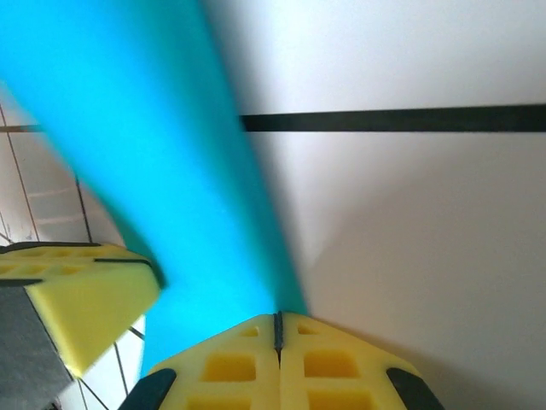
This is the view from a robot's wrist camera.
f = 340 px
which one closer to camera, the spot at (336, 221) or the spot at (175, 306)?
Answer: the spot at (336, 221)
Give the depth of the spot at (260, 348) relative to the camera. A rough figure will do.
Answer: 0.07 m
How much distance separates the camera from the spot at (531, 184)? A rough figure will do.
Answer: 0.05 m
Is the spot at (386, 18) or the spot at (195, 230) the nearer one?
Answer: the spot at (386, 18)
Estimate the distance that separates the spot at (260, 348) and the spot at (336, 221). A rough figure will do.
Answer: 0.03 m
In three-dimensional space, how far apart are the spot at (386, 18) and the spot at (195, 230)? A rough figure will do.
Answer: 0.07 m
